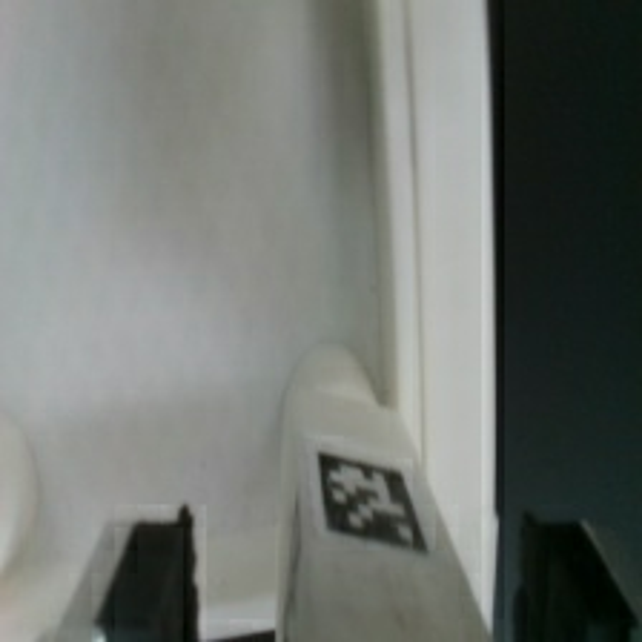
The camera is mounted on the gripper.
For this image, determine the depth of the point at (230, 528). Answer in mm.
158 mm
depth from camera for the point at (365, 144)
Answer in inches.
5.7 in
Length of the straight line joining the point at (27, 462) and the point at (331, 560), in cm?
11.9 cm
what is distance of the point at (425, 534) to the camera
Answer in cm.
9.0 cm
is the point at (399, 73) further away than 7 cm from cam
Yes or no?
yes
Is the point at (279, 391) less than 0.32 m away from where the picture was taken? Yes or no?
yes
